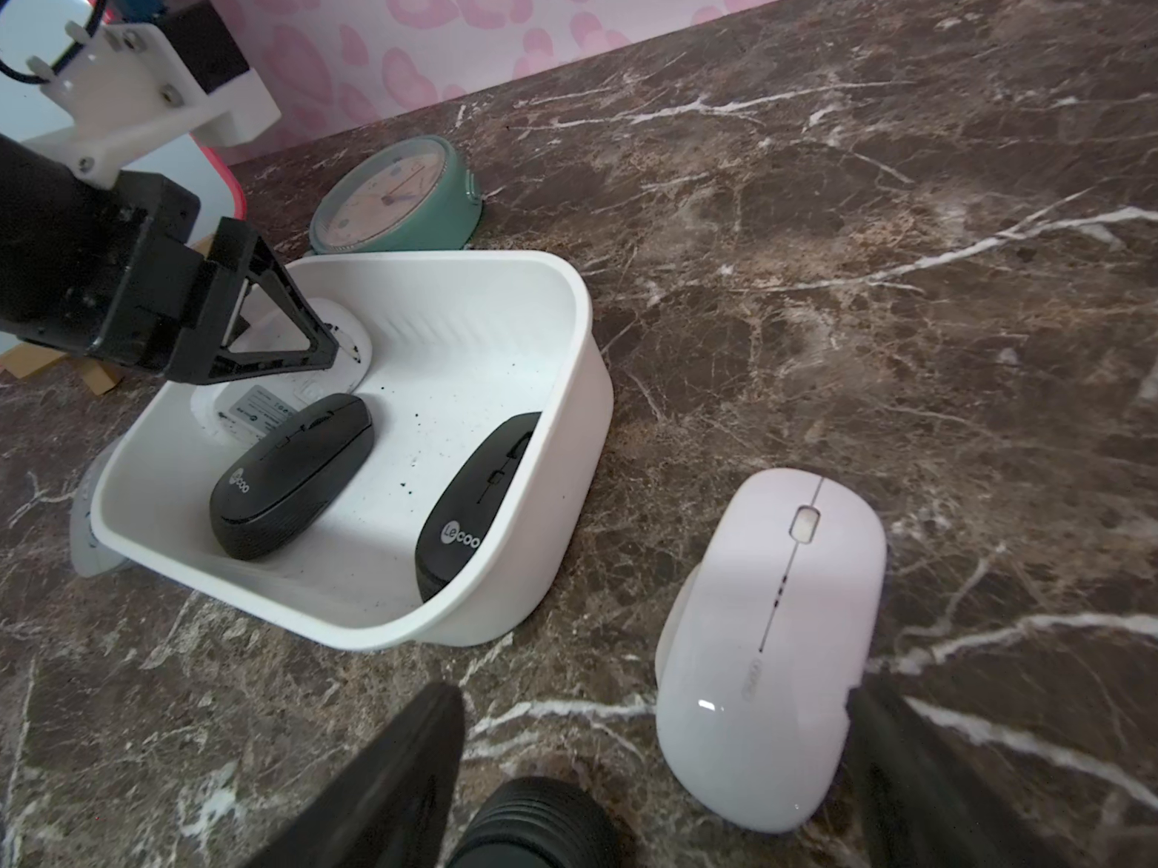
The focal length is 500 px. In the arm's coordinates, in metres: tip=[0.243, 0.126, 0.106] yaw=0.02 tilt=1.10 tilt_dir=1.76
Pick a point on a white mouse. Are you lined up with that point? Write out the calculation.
White mouse: pixel (763, 647)
Where the gripper would land if lowered vertically: (718, 743)
Offset right in the picture ≈ 0.016 m
Offset up in the picture ≈ 0.023 m
Picture right, in the arm's axes = (cos(yaw), sin(yaw)) = (cos(0.02), sin(0.02)) = (1.000, 0.020)
Picture up, in the arm's axes = (-sin(yaw), cos(yaw)) = (-0.020, 1.000)
Move = offset right × picture right + offset up × picture up = 0.016 × (1.000, 0.020) + 0.023 × (-0.020, 1.000) = (0.016, 0.023) m
Goal = tip + move = (0.243, 0.126) + (0.016, 0.023) = (0.259, 0.149) m
Distance to move = √(0.016² + 0.023²) = 0.028 m
Lined up (within 0.02 m)? 0.028 ≥ 0.02, so no
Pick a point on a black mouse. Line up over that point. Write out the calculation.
Black mouse: pixel (293, 471)
Where the gripper would land if lowered vertically: (718, 743)
Offset right in the picture ≈ -0.217 m
Offset up in the picture ≈ 0.116 m
Picture right, in the arm's axes = (cos(yaw), sin(yaw)) = (cos(0.02), sin(0.02)) = (1.000, 0.020)
Picture up, in the arm's axes = (-sin(yaw), cos(yaw)) = (-0.020, 1.000)
Move = offset right × picture right + offset up × picture up = -0.217 × (1.000, 0.020) + 0.116 × (-0.020, 1.000) = (-0.219, 0.112) m
Goal = tip + move = (0.243, 0.126) + (-0.219, 0.112) = (0.024, 0.238) m
Distance to move = √((-0.219)² + 0.112²) = 0.246 m
Lined up before the move (within 0.02 m)? 0.246 ≥ 0.02, so no
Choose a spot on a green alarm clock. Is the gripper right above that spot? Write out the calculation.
Green alarm clock: pixel (407, 203)
Where the gripper would land if lowered vertically: (718, 743)
Offset right in the picture ≈ -0.199 m
Offset up in the picture ≈ 0.313 m
Picture right, in the arm's axes = (cos(yaw), sin(yaw)) = (cos(0.02), sin(0.02)) = (1.000, 0.020)
Picture up, in the arm's axes = (-sin(yaw), cos(yaw)) = (-0.020, 1.000)
Move = offset right × picture right + offset up × picture up = -0.199 × (1.000, 0.020) + 0.313 × (-0.020, 1.000) = (-0.205, 0.309) m
Goal = tip + move = (0.243, 0.126) + (-0.205, 0.309) = (0.038, 0.435) m
Distance to move = √((-0.205)² + 0.309²) = 0.371 m
Lined up (within 0.02 m)? 0.371 ≥ 0.02, so no
